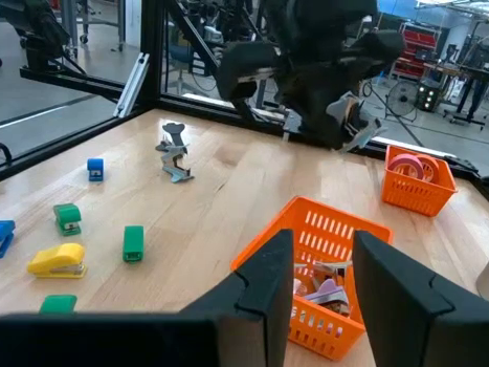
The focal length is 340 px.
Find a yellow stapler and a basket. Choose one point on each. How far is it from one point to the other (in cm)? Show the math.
Yellow stapler: at (56, 262), depth ≈ 27.0 cm
Basket: at (412, 193), depth ≈ 52.6 cm
Difference across the image ≈ 37.9 cm
Depth difference = 52.6 − 27.0 = 25.6 cm
Total distance = √(difference across the image² + depth difference²) = √(37.9² + 25.6²) = 45.7 cm
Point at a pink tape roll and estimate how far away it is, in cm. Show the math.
Position in the image: (404, 164)
Opposite edges: (392, 159), (422, 169)
Span in the image = √((422 − 392)² + (169 − 159)²) = 32 px
Real span ≈ 5.4 cm
Distance from the camera = focal length × real span / span in the image = 340 × 5.4 / 32 = 57.4 cm
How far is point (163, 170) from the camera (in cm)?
48.6
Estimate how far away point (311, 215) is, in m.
0.381
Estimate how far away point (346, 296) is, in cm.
30.4
